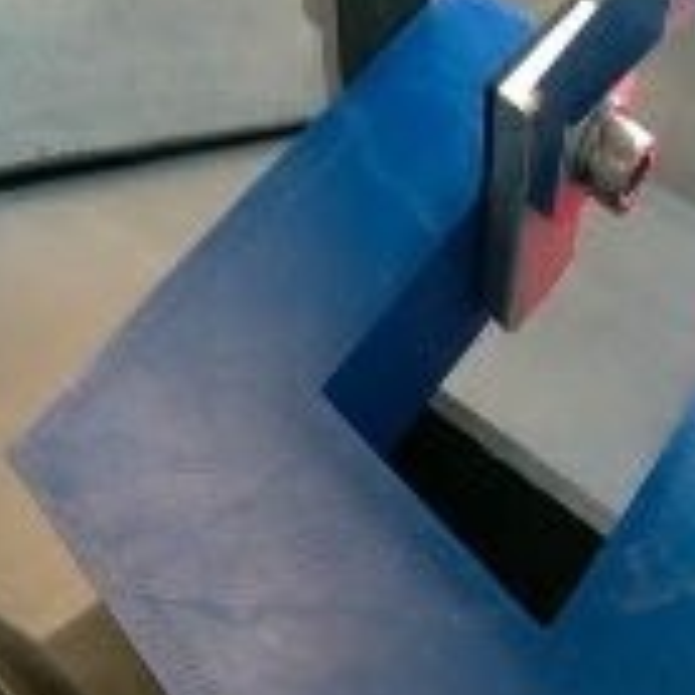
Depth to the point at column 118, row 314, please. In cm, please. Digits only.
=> 24.3
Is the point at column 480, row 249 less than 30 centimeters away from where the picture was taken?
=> yes
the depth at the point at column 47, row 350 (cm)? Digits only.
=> 22.0
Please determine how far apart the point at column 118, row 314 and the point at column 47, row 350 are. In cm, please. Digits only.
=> 2.7
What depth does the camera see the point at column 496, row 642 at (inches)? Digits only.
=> 5.3
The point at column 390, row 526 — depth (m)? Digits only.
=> 0.145
